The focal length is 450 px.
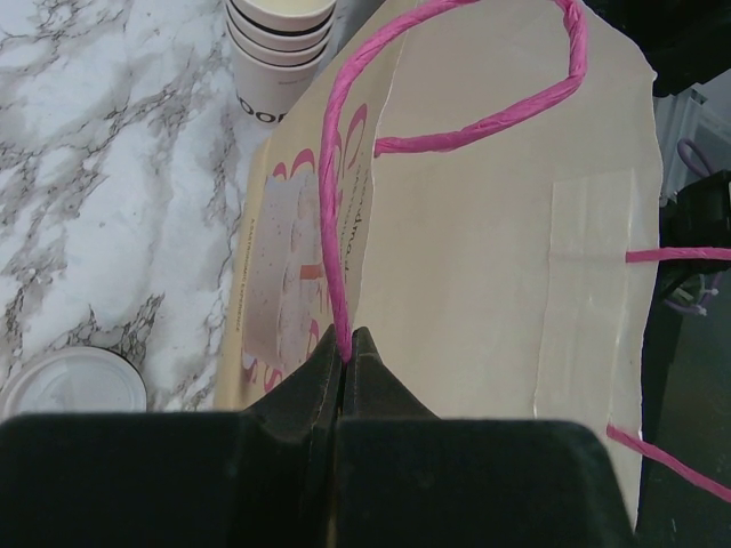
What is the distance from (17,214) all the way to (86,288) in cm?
8.5

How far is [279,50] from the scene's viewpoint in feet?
1.10

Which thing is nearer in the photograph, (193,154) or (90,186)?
(90,186)

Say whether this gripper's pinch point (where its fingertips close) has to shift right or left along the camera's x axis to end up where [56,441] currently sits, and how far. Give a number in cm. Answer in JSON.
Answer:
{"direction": "left", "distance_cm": 1.7}

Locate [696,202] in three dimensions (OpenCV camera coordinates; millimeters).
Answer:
(333, -78, 450)

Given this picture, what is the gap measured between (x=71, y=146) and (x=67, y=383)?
8.39 inches

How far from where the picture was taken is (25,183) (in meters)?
0.38

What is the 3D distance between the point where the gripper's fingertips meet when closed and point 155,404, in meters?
0.29

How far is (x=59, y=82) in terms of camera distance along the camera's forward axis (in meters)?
0.41

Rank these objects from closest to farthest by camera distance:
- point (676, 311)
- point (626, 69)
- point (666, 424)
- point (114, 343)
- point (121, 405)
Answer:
point (626, 69)
point (121, 405)
point (114, 343)
point (666, 424)
point (676, 311)

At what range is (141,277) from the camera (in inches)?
15.37

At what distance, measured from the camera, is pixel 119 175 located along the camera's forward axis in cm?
40.5

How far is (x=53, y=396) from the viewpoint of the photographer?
12.86 inches

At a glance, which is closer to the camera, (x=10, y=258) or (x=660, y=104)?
(x=10, y=258)

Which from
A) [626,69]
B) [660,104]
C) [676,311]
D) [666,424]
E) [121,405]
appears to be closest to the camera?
[626,69]

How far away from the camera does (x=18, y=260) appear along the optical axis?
366mm

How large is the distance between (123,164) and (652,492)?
64.0 centimetres

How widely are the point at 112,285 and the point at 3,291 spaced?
0.08m

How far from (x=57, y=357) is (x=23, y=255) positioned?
0.353 ft

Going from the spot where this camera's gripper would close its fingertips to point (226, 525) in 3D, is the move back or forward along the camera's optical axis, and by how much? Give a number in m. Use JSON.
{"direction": "back", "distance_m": 0.115}

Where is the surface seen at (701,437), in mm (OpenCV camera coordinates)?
(393, 187, 522)

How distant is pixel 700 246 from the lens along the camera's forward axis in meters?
0.44

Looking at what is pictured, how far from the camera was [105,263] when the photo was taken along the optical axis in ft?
1.26

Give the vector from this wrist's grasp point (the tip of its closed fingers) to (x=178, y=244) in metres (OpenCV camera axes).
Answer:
(-0.167, -0.050, 0.257)

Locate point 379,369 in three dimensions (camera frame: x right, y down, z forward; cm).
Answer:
(0.3, 2.1, 10.2)

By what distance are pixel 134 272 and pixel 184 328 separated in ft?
0.22

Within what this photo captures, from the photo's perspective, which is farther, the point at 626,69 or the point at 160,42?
the point at 160,42
